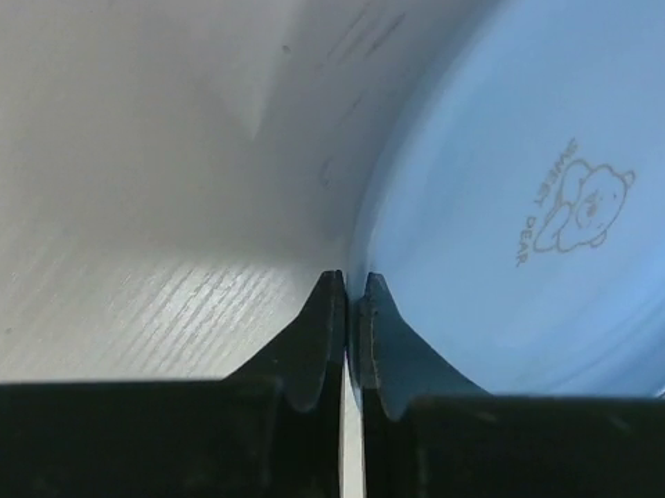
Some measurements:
How much farther into the scene does the spot at pixel (545,112) lie than the spot at pixel (22,181), in meters?
Approx. 0.029 metres.

Would the spot at pixel (590,246) be farther from the viewpoint than the spot at pixel (327,401)? Write 1 for yes and 0 for no.
1

How much distance separates the camera from the spot at pixel (105,54), in meters?
Approx. 0.111 metres.

